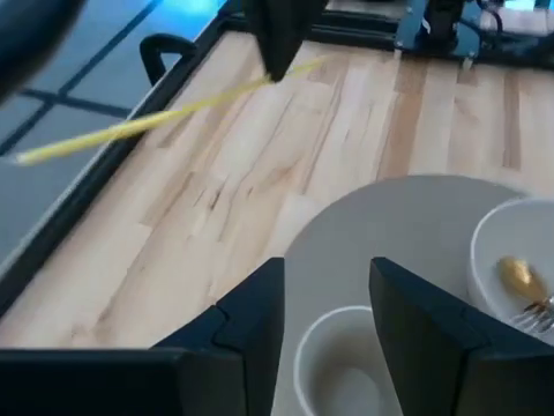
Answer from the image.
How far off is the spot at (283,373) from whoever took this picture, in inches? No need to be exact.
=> The depth is 13 inches.
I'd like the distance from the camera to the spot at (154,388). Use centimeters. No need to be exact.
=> The camera is 4 centimeters from the spot at (154,388).
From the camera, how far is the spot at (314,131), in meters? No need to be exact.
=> I'd estimate 0.51 meters.
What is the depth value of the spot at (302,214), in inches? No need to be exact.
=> Maybe 17 inches.
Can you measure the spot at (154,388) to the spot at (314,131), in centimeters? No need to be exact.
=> Just about 50 centimeters.
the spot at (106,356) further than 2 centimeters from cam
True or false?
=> True.
